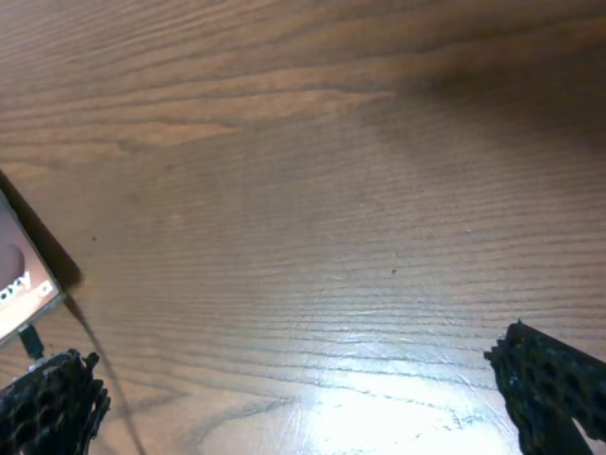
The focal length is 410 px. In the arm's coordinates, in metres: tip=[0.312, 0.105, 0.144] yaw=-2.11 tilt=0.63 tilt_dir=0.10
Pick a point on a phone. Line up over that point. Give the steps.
Phone: pixel (0, 288)
Going straight down, the gripper lands at: (386, 301)
Offset right in the picture ≈ -0.309 m
Offset up in the picture ≈ -0.004 m
Picture right, in the arm's axes = (cos(yaw), sin(yaw)) = (cos(-2.11), sin(-2.11)) = (-0.513, -0.858)
Picture up, in the arm's axes = (-sin(yaw), cos(yaw)) = (0.858, -0.513)
Move = offset right * picture right + offset up * picture up = -0.309 * (-0.513, -0.858) + (-0.004) * (0.858, -0.513) = (0.155, 0.267) m
New position = tip + move = (0.312, 0.105) + (0.155, 0.267) = (0.467, 0.372) m
Length of the move = sqrt(0.155^2 + 0.267^2) = 0.309 m
Lined up before the move (within 0.02 m)? 0.309 >= 0.02, so no
